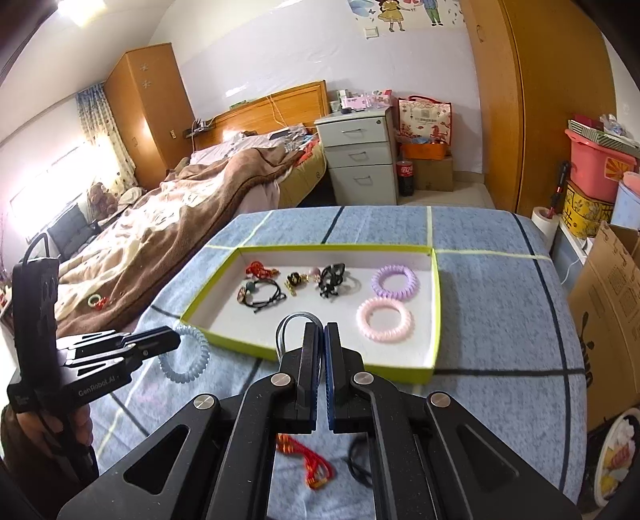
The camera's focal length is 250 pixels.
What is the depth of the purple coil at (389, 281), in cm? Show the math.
Real span ≈ 5.3 cm
Edge pixels: (372, 278), (418, 286)
Span in pixels = √((418 − 372)² + (286 − 278)²) = 47 px
Depth = focal length × real span / span in pixels = 250 × 5.3 / 47 = 28.2 cm
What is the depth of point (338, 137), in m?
1.21
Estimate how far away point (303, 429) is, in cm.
6.5
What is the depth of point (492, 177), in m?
1.12
